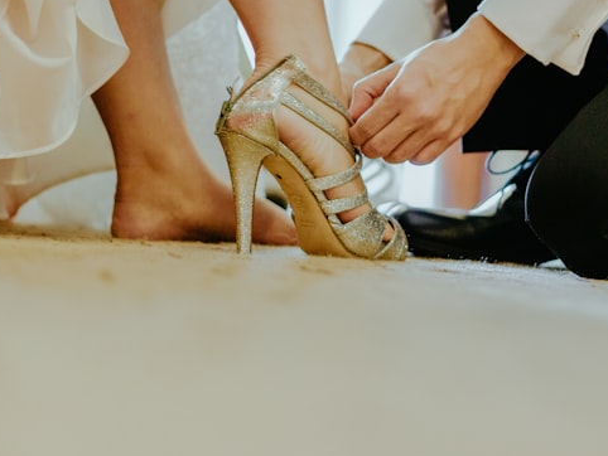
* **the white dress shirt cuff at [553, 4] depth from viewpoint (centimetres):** 91.2
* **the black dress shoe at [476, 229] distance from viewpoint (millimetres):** 1124
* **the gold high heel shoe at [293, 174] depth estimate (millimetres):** 897
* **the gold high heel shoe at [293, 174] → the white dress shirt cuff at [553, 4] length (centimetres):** 24.2
